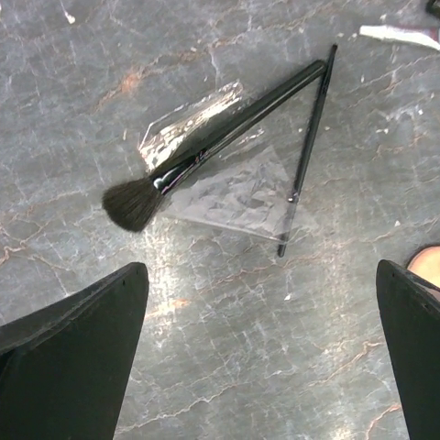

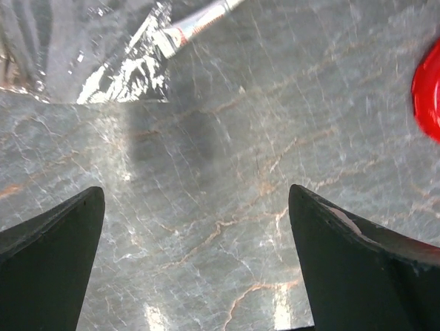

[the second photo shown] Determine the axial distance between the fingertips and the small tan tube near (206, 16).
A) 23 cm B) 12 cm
B
